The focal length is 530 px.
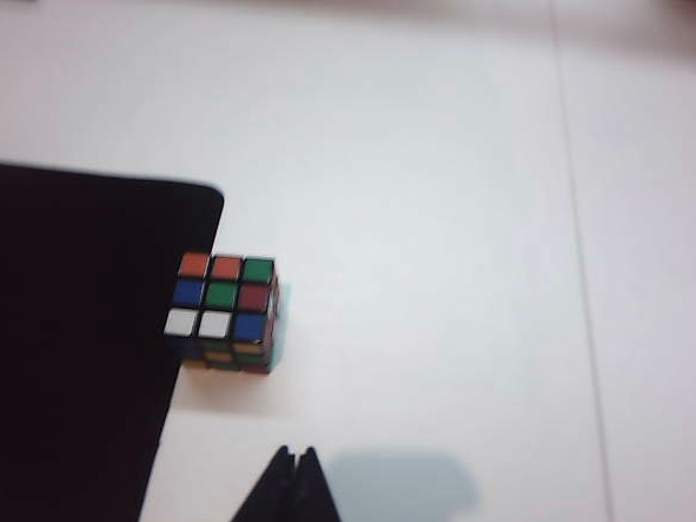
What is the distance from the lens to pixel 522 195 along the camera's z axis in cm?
43.8

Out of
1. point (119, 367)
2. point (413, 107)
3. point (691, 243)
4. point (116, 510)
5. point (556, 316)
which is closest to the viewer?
point (116, 510)

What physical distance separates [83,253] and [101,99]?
0.16 meters

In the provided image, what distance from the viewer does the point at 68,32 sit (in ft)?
1.69

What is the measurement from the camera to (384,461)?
12.91 inches

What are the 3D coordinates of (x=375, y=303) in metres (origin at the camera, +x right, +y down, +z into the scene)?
(0.019, 0.030, 0.382)

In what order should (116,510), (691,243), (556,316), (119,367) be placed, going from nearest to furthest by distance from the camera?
(116,510) → (119,367) → (556,316) → (691,243)

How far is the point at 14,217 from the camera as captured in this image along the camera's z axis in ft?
1.32

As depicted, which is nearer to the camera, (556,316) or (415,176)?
(556,316)

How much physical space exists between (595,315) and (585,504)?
12.9cm

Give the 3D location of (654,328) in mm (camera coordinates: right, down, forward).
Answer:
(217, 48, 381)

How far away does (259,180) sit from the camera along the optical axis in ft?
1.42

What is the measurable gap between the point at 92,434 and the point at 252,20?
40.8cm

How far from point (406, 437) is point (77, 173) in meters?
0.32

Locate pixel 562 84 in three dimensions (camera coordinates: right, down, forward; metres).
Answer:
(0.202, -0.167, 0.508)

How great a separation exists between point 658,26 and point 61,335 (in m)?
0.63

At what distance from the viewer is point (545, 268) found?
15.86 inches

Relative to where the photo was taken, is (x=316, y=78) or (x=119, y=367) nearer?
(x=119, y=367)

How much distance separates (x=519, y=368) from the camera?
0.36 metres

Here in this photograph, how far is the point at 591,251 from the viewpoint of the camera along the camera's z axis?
0.41 meters

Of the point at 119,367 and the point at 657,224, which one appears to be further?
the point at 657,224

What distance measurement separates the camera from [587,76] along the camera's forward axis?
0.52 meters

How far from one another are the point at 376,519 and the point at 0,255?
1.035 feet
